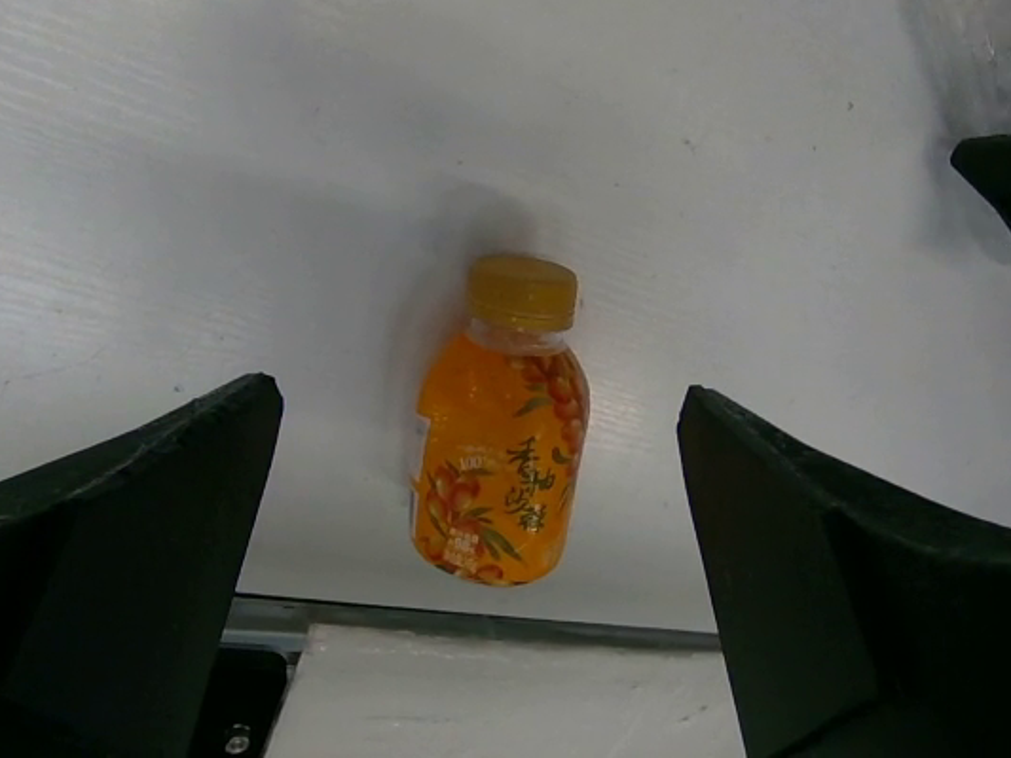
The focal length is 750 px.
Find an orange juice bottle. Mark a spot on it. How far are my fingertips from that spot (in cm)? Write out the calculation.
Where the fingertips would meet: pixel (476, 393), depth ≈ 14.9 cm
Orange juice bottle: pixel (503, 398), depth ≈ 25.7 cm
Forward = object depth - fingertip depth = 25.7 - 14.9 = 10.8 cm
Right of the fingertips ≈ 0.5 cm
Down from the fingertips ≈ 1.4 cm
Distance = sqrt(forward^2 + right^2 + down^2) = sqrt(10.8^2 + 0.5^2 + 1.4^2) = 10.9 cm
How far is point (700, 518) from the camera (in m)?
0.134
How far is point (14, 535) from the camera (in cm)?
7.1
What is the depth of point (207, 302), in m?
0.262
